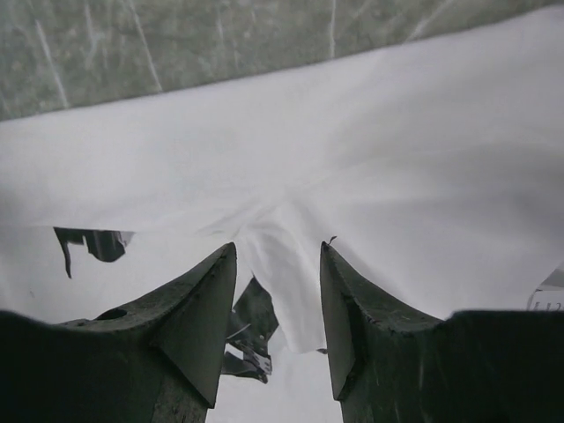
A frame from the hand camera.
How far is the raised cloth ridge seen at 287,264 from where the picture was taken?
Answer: 241mm
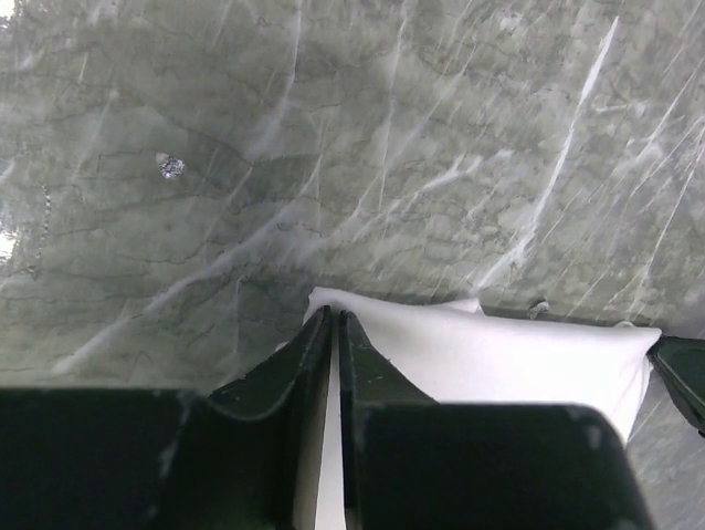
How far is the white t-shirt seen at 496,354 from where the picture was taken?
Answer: 206mm
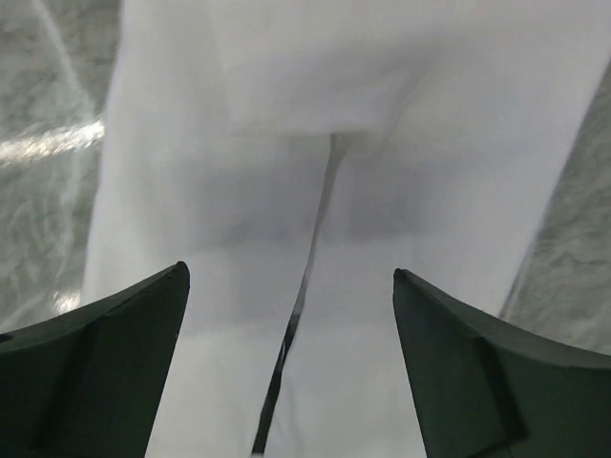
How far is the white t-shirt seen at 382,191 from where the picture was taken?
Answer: 190mm
